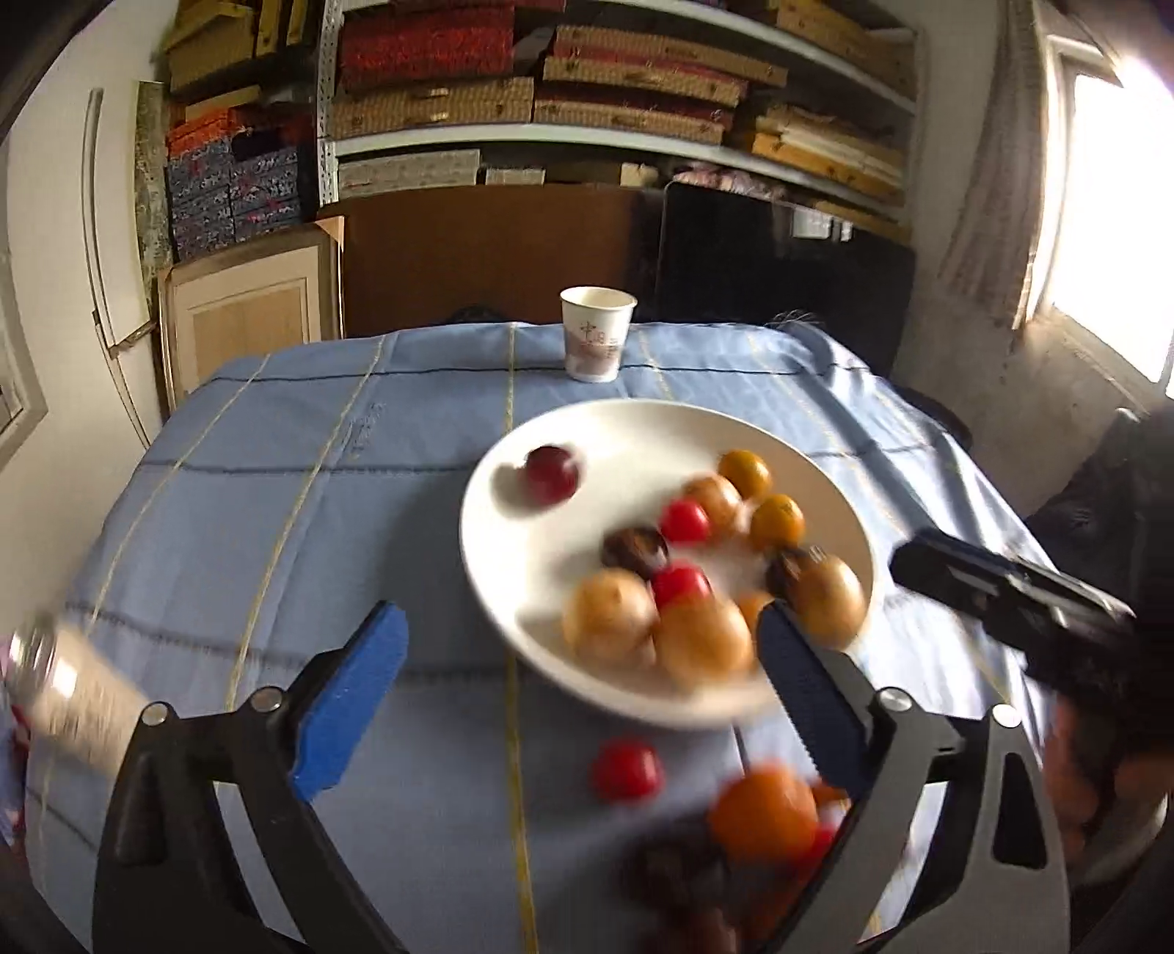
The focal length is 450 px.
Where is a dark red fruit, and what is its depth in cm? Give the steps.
Location: (551, 474)
Edge pixels: (543, 445), (560, 502)
Size in pixels = sqrt((560 - 543)^2 + (502 - 445)^2) = 59 px
True size: about 3.7 cm
Distance from the camera = focal length * true size / size in pixels = 450 * 3.7 / 59 = 28.2 cm
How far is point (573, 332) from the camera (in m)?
0.421
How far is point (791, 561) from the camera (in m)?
0.241
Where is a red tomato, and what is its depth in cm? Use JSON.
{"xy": [626, 769], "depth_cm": 15.4}
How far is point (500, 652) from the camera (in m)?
0.221
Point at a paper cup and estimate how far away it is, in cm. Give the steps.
Location: (596, 335)
Edge pixels: (564, 334), (626, 334)
Size in pixels = 626 - 564 = 62 px
True size: about 6.1 cm
Distance from the camera = focal length * true size / size in pixels = 450 * 6.1 / 62 = 44.3 cm
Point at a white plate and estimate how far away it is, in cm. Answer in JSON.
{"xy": [514, 588], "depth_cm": 23.8}
